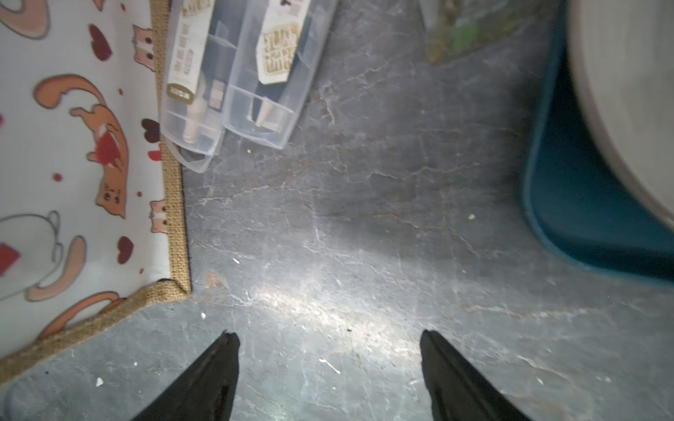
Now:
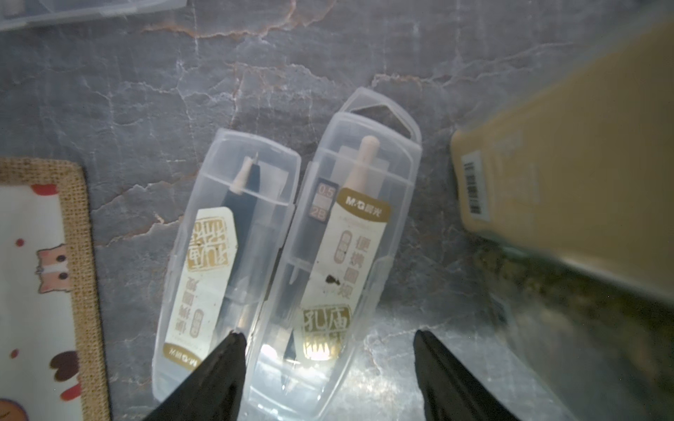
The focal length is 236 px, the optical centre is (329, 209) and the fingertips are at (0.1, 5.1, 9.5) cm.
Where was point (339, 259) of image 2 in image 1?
out of view
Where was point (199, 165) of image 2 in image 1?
out of view
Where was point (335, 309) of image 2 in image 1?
[287, 27]
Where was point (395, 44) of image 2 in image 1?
out of view
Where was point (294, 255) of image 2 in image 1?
out of view
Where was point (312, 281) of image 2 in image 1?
[270, 6]
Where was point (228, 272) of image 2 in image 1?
[210, 13]
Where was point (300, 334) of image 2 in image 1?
[261, 56]
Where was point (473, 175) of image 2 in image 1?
out of view
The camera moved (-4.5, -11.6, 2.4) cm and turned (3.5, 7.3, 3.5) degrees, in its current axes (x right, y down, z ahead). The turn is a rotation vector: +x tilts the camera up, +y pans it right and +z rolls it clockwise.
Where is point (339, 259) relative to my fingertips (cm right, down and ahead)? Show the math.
In image 1: out of view, so can't triangulate
Depth ≈ 9.8 cm
Right of the camera ≈ 0.4 cm
Down from the camera ≈ 1.9 cm
Offset = (right, down, depth) - fingertips = (0.4, 1.9, 9.8) - (0.1, 5.1, 9.5) = (0.3, -3.2, 0.3) cm
Is that point where the fingertips would close? no
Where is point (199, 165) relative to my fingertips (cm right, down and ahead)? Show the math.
In image 1: out of view, so can't triangulate
Depth ≈ 12.2 cm
Right of the camera ≈ -6.7 cm
Down from the camera ≈ -2.1 cm
Offset = (right, down, depth) - fingertips = (-6.7, -2.1, 12.2) - (0.1, 5.1, 9.5) = (-6.8, -7.2, 2.7) cm
Is that point where the fingertips would close? no
